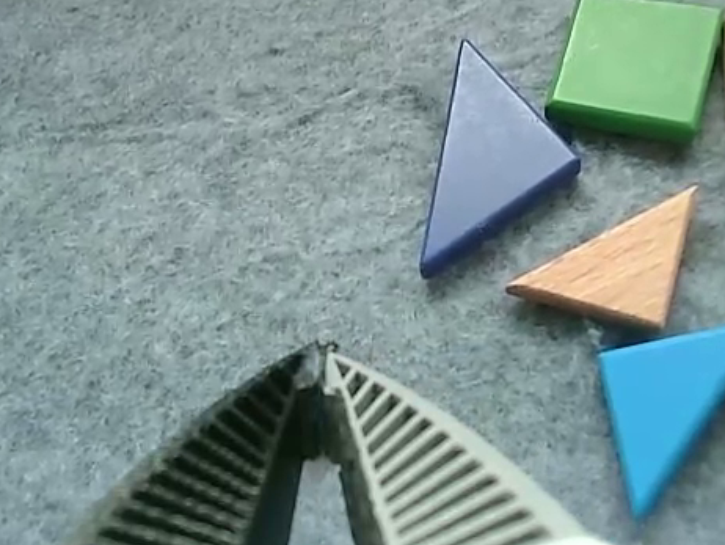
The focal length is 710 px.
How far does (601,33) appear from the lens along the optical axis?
0.570 feet

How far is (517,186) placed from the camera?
0.547 ft

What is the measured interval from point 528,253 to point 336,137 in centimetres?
6.2

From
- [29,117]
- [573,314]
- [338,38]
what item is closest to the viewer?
[573,314]

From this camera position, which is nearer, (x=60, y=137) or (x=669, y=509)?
(x=669, y=509)

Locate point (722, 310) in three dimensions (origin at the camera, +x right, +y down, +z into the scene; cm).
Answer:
(7.8, 0.8, 15.5)

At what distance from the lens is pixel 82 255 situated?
0.203m

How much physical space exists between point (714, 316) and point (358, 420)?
0.092 m

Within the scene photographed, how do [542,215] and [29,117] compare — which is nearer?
[542,215]

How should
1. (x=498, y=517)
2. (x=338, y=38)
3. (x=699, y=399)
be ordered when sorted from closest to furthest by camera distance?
(x=498, y=517) → (x=699, y=399) → (x=338, y=38)

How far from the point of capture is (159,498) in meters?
0.090

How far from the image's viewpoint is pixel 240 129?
0.203 meters

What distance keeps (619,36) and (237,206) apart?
0.350ft

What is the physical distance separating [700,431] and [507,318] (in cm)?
4.6

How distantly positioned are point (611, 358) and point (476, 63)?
0.267 feet

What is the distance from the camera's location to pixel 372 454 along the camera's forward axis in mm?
99

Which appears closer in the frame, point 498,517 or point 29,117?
point 498,517

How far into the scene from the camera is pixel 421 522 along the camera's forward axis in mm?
86

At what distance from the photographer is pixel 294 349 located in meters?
0.177

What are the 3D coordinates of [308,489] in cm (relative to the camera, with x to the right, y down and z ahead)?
(-1.3, 5.0, 16.5)

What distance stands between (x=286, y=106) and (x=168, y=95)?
0.039 metres

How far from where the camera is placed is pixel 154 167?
20.7cm

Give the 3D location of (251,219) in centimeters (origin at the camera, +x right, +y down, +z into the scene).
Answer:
(-3.0, -1.5, 19.2)
